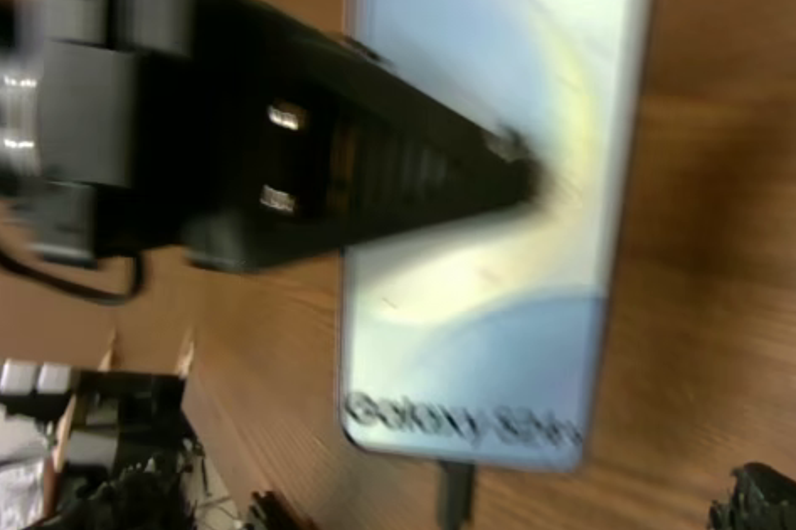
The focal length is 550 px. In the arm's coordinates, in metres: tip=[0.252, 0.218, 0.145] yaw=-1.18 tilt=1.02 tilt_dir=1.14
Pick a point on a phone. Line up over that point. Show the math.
Phone: pixel (477, 293)
Going straight down, the gripper lands at: (790, 457)
Gap right in the picture ≈ -0.037 m
Gap up in the picture ≈ 0.048 m
Picture right, in the arm's axes = (cos(yaw), sin(yaw)) = (cos(-1.18), sin(-1.18)) = (0.381, -0.925)
Picture up, in the arm's axes = (-sin(yaw), cos(yaw)) = (0.925, 0.381)
Move = gap right × picture right + gap up × picture up = -0.037 × (0.381, -0.925) + 0.048 × (0.925, 0.381) = (0.030, 0.053) m
Goal = tip + move = (0.252, 0.218) + (0.030, 0.053) = (0.282, 0.271) m
Length of the move = √(0.030² + 0.053²) = 0.061 m
Lined up already (within 0.02 m)? 0.061 ≥ 0.02, so no
